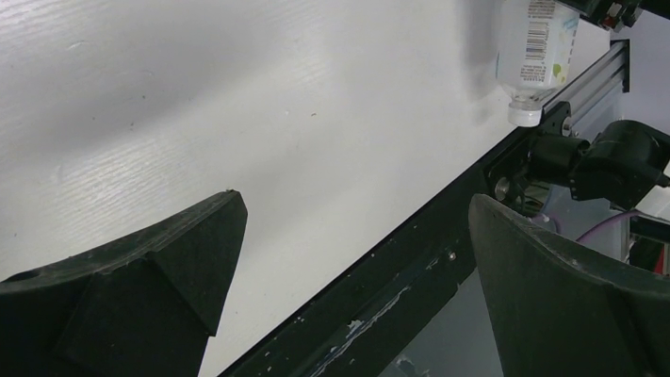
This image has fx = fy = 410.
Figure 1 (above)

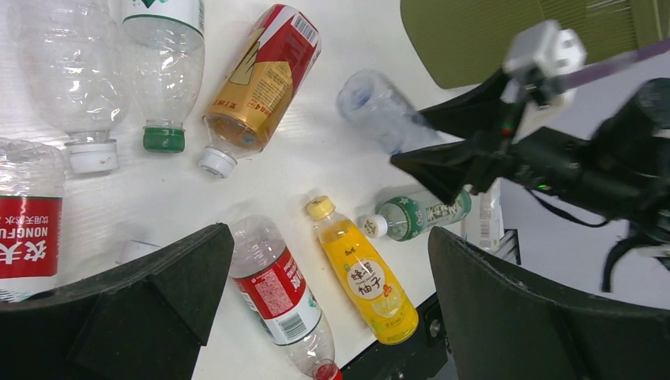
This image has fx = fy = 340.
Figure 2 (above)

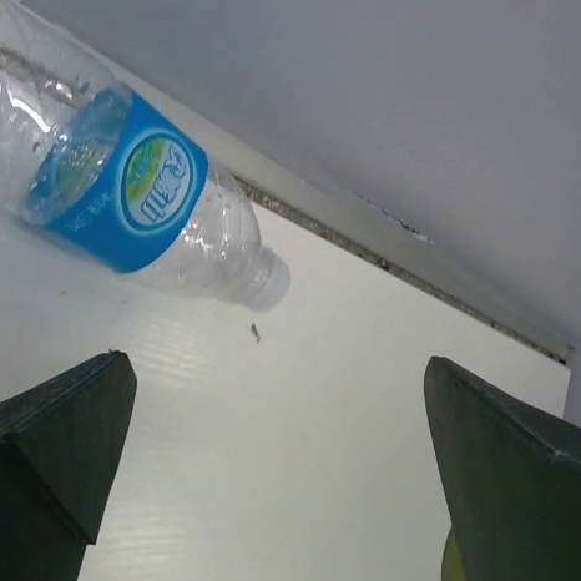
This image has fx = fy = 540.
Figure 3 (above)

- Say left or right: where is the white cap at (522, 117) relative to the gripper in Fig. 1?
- Right.
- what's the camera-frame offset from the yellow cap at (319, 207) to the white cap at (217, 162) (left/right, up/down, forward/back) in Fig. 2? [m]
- Left by 0.087 m, up by 0.045 m, back by 0.094 m.
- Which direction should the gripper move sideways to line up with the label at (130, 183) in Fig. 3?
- Left.
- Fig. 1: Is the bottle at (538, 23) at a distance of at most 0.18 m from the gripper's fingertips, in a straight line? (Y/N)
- N.
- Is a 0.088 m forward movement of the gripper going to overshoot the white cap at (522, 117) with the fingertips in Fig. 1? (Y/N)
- N.
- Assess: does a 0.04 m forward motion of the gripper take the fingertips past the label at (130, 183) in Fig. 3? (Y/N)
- N.
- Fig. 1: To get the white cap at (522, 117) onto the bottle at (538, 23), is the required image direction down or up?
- Up.
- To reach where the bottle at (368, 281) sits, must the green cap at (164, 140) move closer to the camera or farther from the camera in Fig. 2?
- Farther.
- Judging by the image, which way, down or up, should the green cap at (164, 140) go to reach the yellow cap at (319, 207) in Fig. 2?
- Down.
